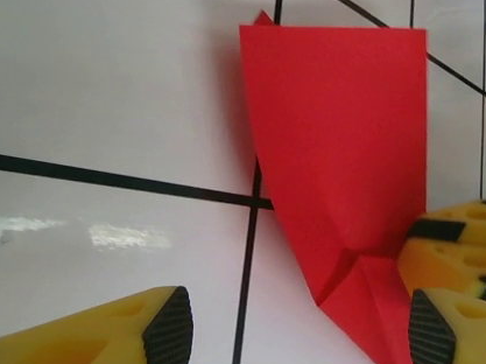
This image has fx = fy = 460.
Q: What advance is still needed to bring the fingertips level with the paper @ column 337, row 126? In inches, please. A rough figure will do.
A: approximately 4 in
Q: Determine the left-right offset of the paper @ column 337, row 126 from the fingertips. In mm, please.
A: 15 mm right
